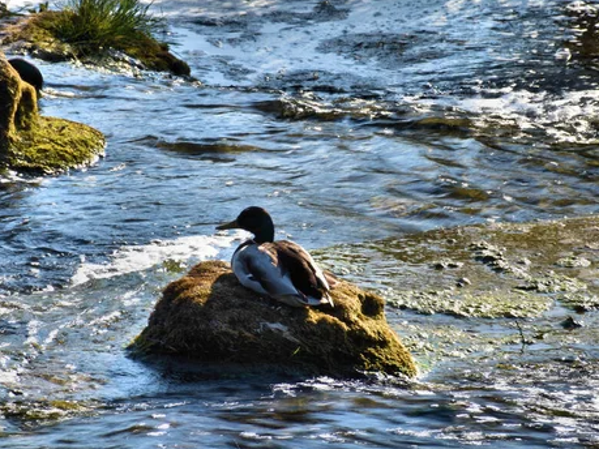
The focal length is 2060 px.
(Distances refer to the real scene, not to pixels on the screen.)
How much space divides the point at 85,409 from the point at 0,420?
516 mm

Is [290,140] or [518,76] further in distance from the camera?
[518,76]

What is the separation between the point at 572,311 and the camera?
13630mm

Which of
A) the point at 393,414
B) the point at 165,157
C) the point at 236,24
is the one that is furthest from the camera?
the point at 236,24

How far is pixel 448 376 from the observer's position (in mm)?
11705

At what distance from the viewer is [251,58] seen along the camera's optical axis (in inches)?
1161

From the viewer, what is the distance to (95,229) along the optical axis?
16.7 m

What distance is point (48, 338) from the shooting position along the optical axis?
12.4 meters

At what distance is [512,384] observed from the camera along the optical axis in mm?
11404

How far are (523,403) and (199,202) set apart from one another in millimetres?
7849

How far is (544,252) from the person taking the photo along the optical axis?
15.8m

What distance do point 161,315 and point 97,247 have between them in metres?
4.16

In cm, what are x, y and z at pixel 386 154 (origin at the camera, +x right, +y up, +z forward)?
(90, 71, 2114)

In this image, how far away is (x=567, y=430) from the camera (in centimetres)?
993

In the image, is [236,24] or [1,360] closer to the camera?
[1,360]

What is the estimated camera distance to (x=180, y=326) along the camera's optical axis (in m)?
11.5

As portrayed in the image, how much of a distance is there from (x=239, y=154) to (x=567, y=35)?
9963 mm

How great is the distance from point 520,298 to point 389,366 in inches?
109

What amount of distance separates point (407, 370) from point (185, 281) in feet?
4.74

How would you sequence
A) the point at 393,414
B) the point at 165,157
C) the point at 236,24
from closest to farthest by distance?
1. the point at 393,414
2. the point at 165,157
3. the point at 236,24

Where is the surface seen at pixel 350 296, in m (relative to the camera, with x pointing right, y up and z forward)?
(0.29, -0.42, 11.89)

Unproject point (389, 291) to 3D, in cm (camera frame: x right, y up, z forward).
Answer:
(62, -46, 1427)

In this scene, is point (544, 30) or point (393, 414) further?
point (544, 30)
